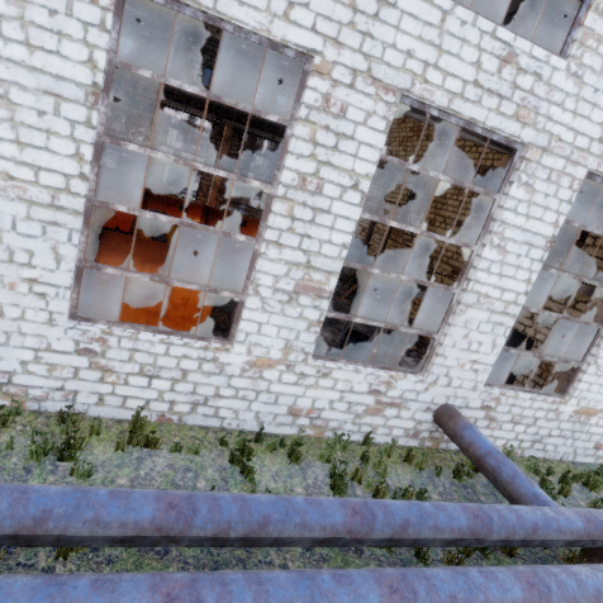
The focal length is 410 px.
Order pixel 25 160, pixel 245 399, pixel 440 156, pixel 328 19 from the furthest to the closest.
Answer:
pixel 440 156 → pixel 245 399 → pixel 328 19 → pixel 25 160

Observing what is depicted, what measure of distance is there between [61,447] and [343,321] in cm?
1168

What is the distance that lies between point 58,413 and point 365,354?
7487mm

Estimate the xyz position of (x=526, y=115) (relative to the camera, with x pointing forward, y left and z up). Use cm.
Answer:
(768, -412, 342)

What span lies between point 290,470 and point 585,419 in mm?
8660

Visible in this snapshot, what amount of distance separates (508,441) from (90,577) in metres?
10.3

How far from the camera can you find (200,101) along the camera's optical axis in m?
21.2

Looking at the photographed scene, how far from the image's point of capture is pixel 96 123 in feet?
19.1

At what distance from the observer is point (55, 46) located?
5.31m

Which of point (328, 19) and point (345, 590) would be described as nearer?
point (345, 590)

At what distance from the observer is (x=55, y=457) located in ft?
19.9

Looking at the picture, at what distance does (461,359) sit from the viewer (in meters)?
9.36

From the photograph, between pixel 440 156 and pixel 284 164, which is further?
pixel 440 156

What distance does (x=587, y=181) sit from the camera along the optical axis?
9.58 meters

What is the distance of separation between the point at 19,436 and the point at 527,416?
11.2 meters

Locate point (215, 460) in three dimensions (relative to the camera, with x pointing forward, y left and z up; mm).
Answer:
(7300, 1572, -2886)

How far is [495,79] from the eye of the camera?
7.26 m

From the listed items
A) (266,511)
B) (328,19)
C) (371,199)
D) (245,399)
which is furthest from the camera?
(371,199)

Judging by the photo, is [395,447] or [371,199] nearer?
[395,447]

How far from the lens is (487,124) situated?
7.52 meters

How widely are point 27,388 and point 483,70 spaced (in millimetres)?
9625

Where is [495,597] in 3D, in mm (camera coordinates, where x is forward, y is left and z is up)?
(4914, -2268, -3478)

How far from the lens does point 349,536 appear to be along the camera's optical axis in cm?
525
